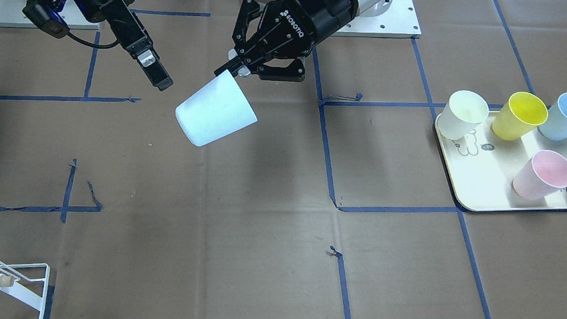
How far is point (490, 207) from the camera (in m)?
0.874
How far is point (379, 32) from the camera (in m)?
1.084
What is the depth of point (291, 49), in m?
0.578
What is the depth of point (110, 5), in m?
0.520
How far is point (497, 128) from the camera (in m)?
0.949
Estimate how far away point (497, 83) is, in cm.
103.2
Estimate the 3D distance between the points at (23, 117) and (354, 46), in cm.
73.3
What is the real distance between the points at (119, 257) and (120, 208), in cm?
9.0
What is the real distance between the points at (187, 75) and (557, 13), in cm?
92.7
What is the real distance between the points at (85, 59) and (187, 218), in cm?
43.2
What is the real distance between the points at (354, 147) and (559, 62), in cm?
56.2
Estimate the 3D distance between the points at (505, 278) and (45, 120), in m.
0.906
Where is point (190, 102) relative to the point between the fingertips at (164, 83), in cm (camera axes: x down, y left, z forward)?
2.6, -3.7, -2.4
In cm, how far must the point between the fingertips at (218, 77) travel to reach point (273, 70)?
7.2
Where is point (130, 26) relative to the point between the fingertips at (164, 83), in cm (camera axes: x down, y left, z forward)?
-5.4, 2.5, -7.9
